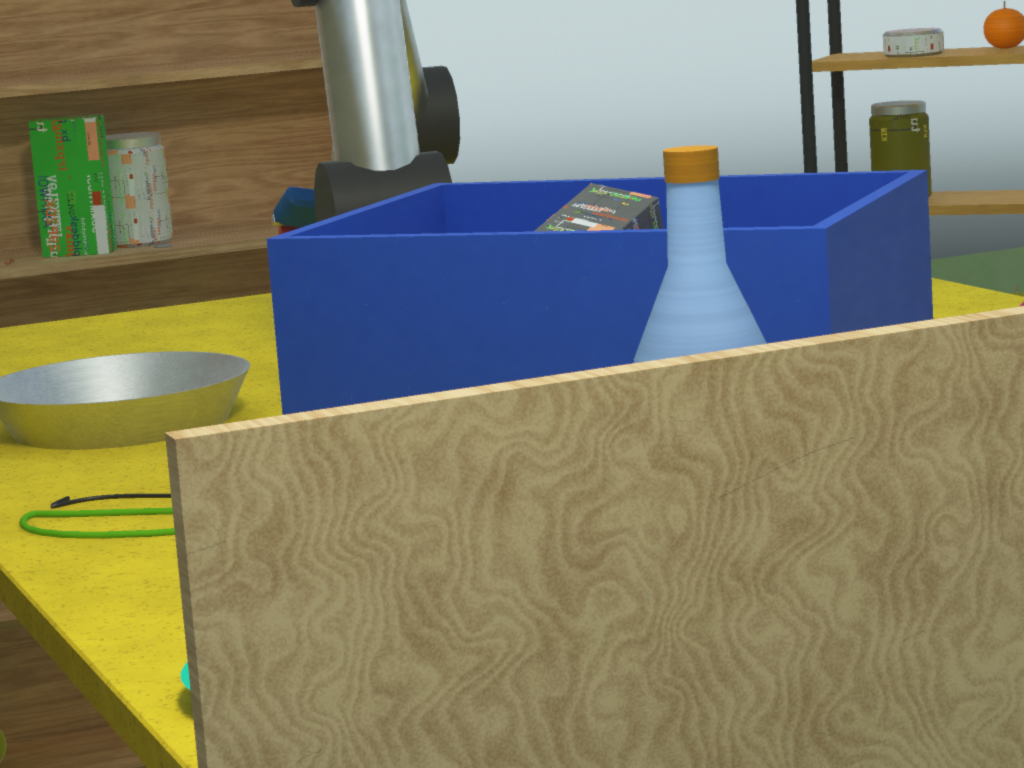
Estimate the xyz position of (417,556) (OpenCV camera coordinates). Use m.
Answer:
(-0.048, 0.088, 1.295)

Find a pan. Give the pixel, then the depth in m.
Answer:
(114, 385), 2.388 m

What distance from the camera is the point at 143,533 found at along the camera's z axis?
6.140 ft

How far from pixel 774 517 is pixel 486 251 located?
415 mm

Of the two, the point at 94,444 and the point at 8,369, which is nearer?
the point at 94,444

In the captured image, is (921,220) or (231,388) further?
(231,388)

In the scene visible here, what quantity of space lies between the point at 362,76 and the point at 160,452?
361 millimetres

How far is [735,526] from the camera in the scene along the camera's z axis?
4.472 ft

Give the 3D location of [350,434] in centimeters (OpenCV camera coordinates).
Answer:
(-8.0, 2.5, 127.2)

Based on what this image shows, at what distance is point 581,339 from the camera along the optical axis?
1.707 m

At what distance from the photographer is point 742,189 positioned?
1947 millimetres

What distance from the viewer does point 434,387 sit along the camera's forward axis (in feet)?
5.756

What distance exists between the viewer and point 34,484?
207.8cm

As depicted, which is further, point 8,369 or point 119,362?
point 8,369

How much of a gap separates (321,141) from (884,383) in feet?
7.275

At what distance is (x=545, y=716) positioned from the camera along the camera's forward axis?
133.7 centimetres

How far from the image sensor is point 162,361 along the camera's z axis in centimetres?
239.4

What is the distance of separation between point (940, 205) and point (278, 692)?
244.1cm
